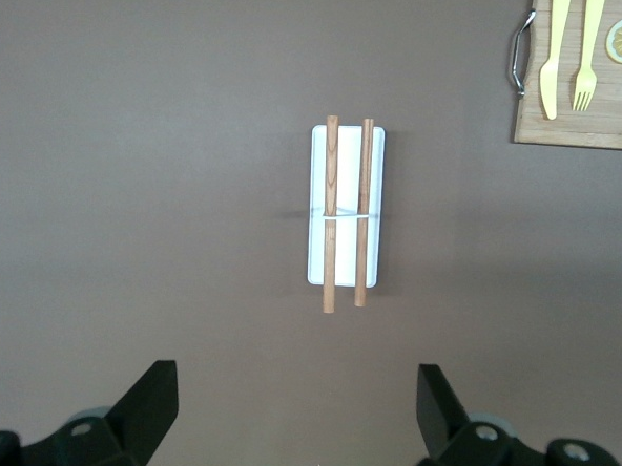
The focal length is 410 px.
Quick one: depth of the surface at 596,325? A rough figure will do. Tell me briefly.
Approximately 61 cm.
quick q: the surface at 284,160 under 140 cm from the cam?
Yes
How much distance separates the camera from the surface at 23,225? A rough figure will do. Tell me briefly.
That's 67 cm.
How far from the camera would you say the surface at 163,4 is? A rough figure will do. Tell me briefly.
Somewhere near 60 cm.
How far does the camera sit from the surface at 398,40? A rough figure will do. Tell me briefly.
Maybe 57 cm.
Report the depth value at the surface at 459,291. A rough figure will do. Tell me briefly.
It's 62 cm away.
Based on this photo, what's the distance between the surface at 23,225 and the surface at 163,4? A rough figure will do. Tell me briefly.
It's about 41 cm.
